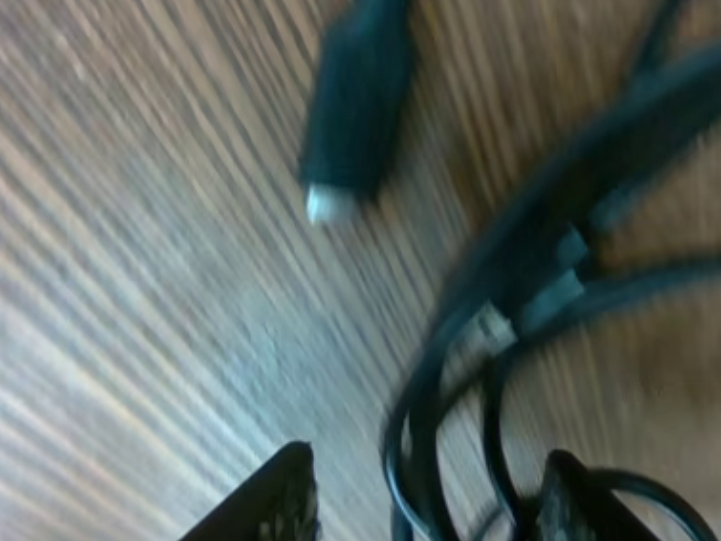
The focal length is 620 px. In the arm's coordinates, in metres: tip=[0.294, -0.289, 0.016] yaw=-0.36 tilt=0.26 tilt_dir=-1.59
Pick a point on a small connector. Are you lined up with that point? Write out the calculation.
Small connector: pixel (364, 77)
Where the gripper would land: (417, 341)
Gap right in the picture ≈ -0.006 m
Gap up in the picture ≈ 0.053 m
Picture right, in the arm's axes = (cos(yaw), sin(yaw)) = (cos(-0.36), sin(-0.36)) = (0.936, -0.352)
Picture up, in the arm's axes = (-sin(yaw), cos(yaw)) = (0.352, 0.936)
Move = gap right × picture right + gap up × picture up = -0.006 × (0.936, -0.352) + 0.053 × (0.352, 0.936) = (0.013, 0.052) m
Goal = tip + move = (0.294, -0.289) + (0.013, 0.052) = (0.307, -0.237) m
Distance to move = √(0.013² + 0.052²) = 0.054 m
Lined up (within 0.02 m)? 0.054 ≥ 0.02, so no
